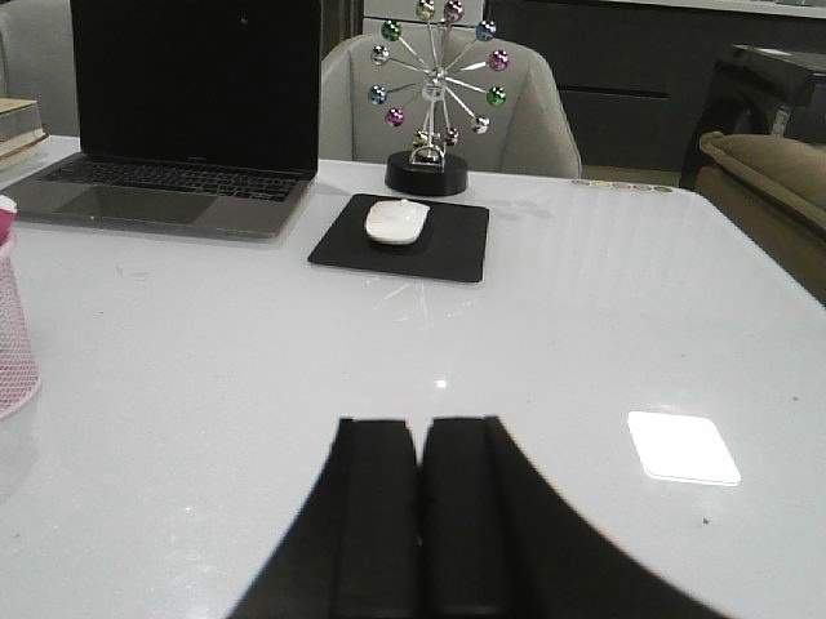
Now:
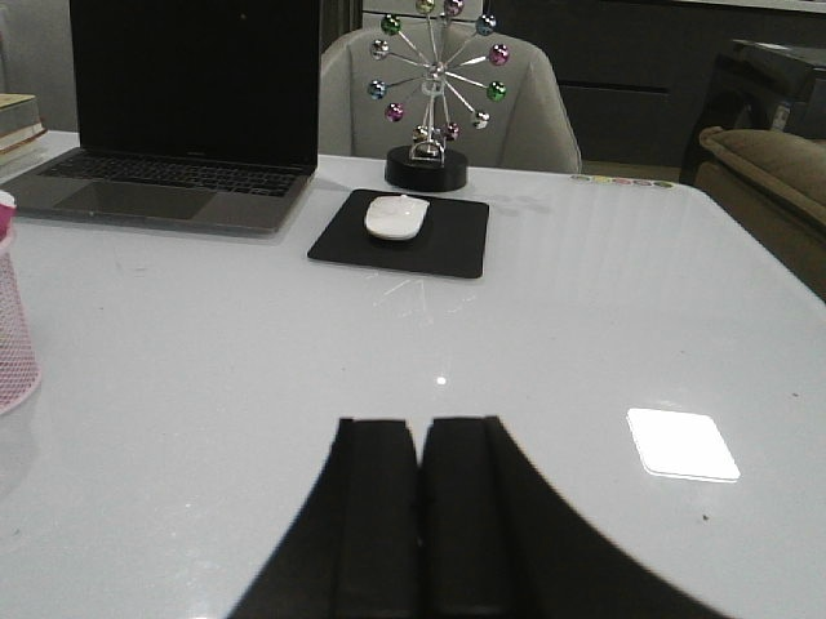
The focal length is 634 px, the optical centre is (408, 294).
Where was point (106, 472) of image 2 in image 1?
[106, 476]
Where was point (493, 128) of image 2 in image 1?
[493, 133]
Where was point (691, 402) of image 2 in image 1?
[691, 406]
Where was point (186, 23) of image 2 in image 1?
[187, 29]
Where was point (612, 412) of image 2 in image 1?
[613, 415]
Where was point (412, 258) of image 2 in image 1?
[412, 262]
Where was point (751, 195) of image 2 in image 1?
[751, 199]
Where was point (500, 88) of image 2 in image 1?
[500, 93]
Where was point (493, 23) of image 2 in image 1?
[493, 29]
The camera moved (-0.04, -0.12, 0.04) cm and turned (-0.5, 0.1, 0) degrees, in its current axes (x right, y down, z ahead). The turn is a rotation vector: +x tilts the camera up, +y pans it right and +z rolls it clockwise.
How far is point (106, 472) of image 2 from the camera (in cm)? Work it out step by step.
In image 1: (106, 476)
Lens distortion: small
Without the rotation = (106, 476) rotated by (0.5, -0.1, 0) degrees = (105, 470)
Parallax in y = 470 - 472 = -2 px, too small to triangulate
Depth ≈ 34.1 cm
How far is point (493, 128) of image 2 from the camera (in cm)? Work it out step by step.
In image 1: (493, 133)
Lens distortion: small
Without the rotation = (493, 133) rotated by (0.5, -0.1, 0) degrees = (492, 127)
Parallax in x = 492 - 493 = -1 px, too small to triangulate
Depth ≈ 101.9 cm
